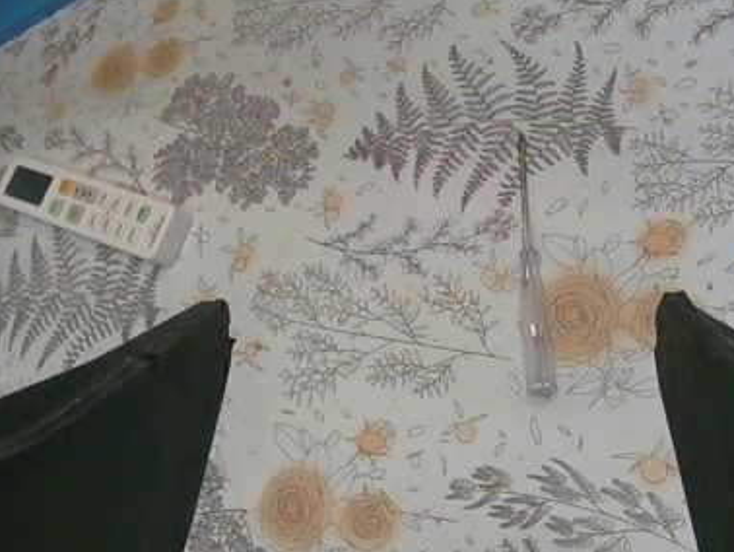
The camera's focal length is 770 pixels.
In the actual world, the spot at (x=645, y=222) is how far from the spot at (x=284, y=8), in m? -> about 0.273 m
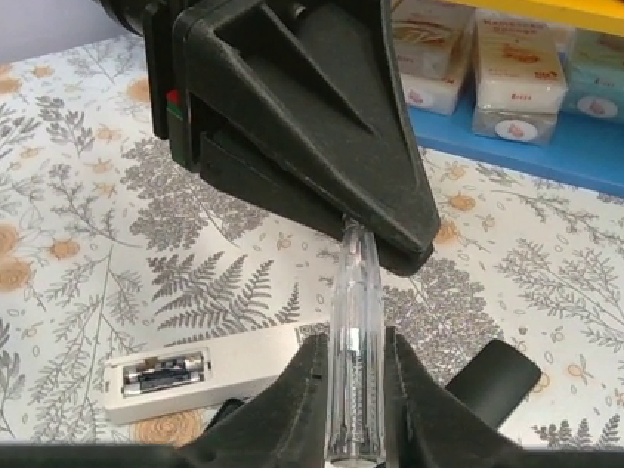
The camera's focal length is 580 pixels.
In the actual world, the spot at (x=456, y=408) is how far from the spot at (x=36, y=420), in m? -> about 0.322 m
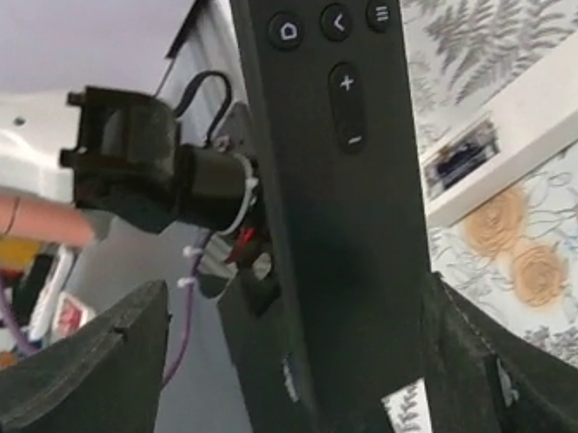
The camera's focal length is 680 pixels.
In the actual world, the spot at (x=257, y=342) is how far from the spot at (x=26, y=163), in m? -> about 0.201 m
